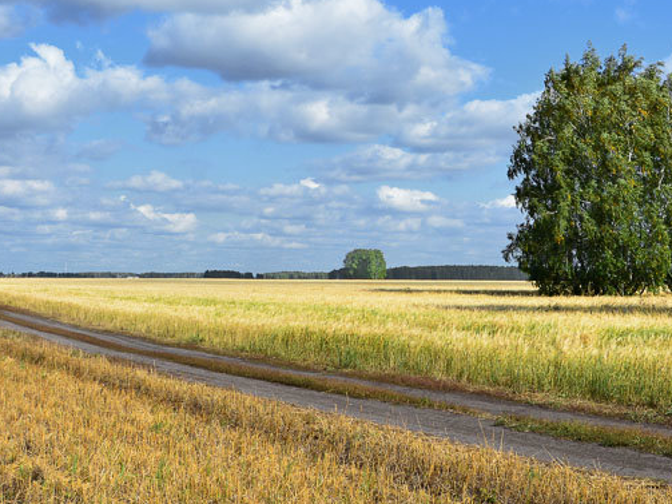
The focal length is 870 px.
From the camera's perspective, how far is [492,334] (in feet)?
84.0

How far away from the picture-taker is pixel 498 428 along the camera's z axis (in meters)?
14.3

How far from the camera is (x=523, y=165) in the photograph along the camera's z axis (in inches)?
2367

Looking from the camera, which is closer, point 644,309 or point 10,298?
point 644,309

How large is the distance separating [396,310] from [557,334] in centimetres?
1435

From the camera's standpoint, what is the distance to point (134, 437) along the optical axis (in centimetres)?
1337

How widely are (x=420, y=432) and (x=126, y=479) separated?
479cm

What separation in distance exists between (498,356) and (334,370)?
4.92 metres

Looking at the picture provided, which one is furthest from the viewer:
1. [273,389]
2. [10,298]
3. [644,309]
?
[10,298]

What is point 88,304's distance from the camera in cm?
5841

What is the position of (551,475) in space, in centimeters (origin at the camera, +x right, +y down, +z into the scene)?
(254, 263, 1002)

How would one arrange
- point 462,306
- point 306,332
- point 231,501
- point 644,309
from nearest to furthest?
point 231,501, point 306,332, point 644,309, point 462,306

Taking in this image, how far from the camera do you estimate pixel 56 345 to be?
3013cm

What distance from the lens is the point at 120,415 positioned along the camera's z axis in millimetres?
15295

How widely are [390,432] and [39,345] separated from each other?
1934 cm

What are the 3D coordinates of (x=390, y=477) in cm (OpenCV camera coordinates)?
(68, 269, 1041)

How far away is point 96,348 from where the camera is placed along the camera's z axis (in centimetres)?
3010

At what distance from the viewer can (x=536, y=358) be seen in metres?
20.1

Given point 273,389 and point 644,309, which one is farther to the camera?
point 644,309

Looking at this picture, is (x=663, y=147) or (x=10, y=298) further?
(x=10, y=298)

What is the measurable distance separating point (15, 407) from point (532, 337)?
13719mm

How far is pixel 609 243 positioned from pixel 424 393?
4011 centimetres

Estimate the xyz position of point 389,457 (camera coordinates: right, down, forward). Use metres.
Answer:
(0.73, 2.68, 11.38)
